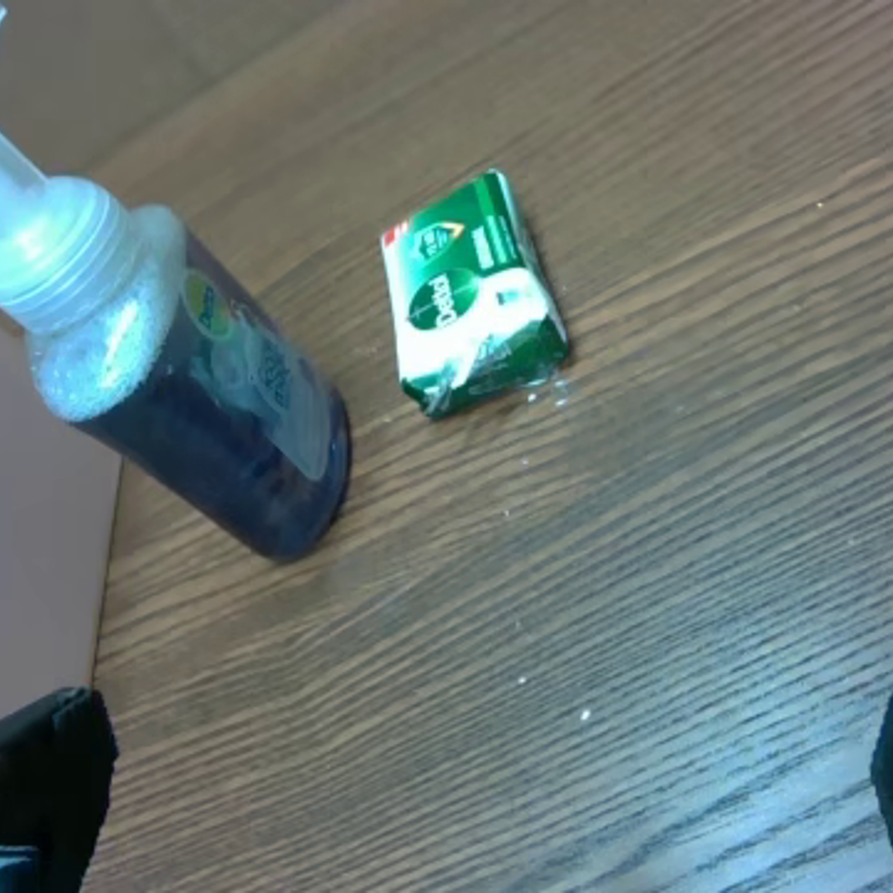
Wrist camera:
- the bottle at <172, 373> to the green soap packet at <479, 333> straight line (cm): 10
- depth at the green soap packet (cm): 26
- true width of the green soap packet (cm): 5
